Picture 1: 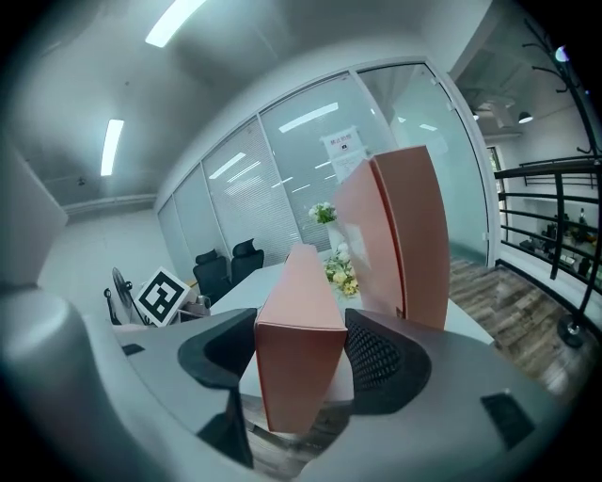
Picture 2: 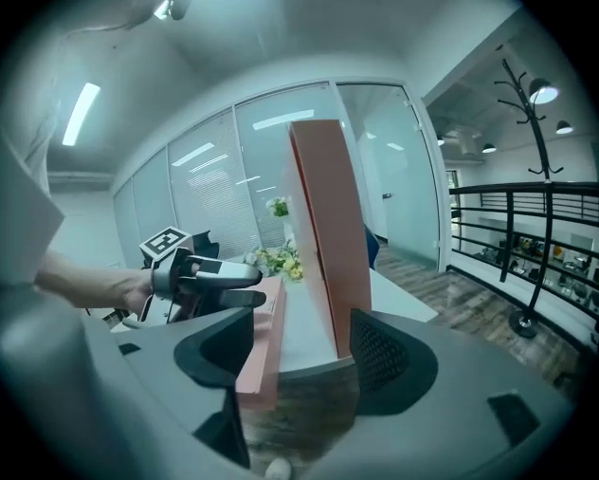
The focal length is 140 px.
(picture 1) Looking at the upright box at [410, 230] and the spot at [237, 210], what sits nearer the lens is the upright box at [410, 230].
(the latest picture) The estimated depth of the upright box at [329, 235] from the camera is 0.15 m.
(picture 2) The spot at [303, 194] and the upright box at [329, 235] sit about 0.05 m from each other.
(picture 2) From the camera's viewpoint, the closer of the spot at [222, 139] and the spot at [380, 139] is the spot at [222, 139].
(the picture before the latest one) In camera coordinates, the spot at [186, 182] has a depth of 1.94 m.
